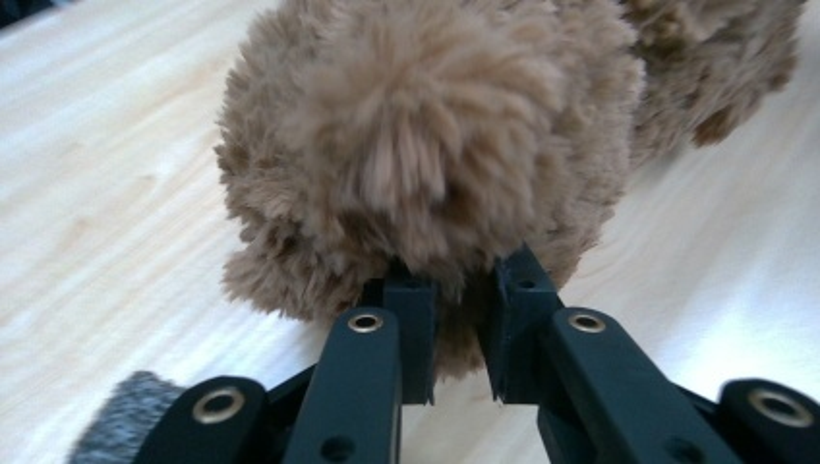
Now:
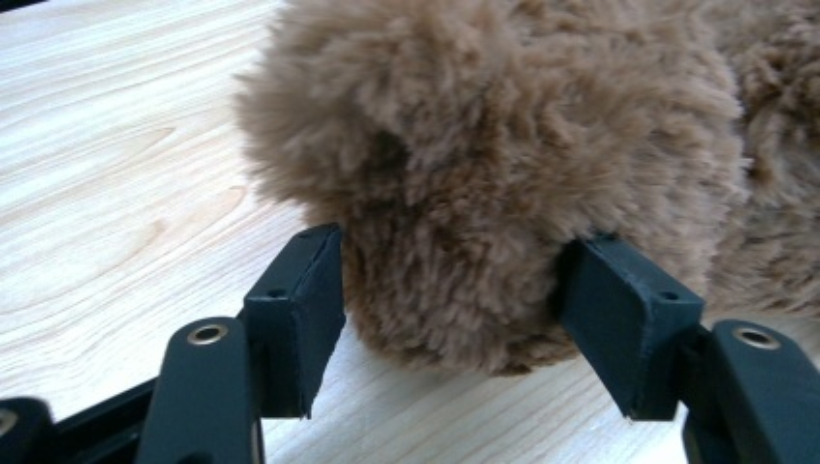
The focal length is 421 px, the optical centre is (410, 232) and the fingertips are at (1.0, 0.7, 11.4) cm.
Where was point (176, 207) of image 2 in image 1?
[96, 205]
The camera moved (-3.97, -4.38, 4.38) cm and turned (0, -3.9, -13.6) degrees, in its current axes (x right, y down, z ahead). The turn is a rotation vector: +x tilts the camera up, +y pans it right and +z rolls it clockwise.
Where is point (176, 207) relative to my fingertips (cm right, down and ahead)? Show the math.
In image 1: (96, 205)
Lens distortion: small
Corrected for the turn = (96, 205) rotated by (0, 3.9, 13.6) degrees = (152, 140)
Disparity in y = 140 - 207 = -67 px
Pixels from centre = 140 - 232 = -92 px
Depth = (focal length · move down - pixels from centre · move ahead) / disparity = (421 · (-4.38) - (-92) · 4.38) / (-67) = (-1843.98 - (-402.96)) / (-67) = -1441.02 / (-67) = 21.5 cm
Right of the camera = (x - centre x) · depth / focal length = (176 - 410) · 21.5 / 421 = -12.0 cm
Down from the camera = (y - centre y) · depth / focal length = (207 - 232) · 21.5 / 421 = -1.3 cm
From the fingertips = (right, down, depth) - fingertips = (-12.0, -1.3, 21.5) - (1.0, 0.7, 11.4) = (-13.0, -2.0, 10.1) cm
Between the fingers? no
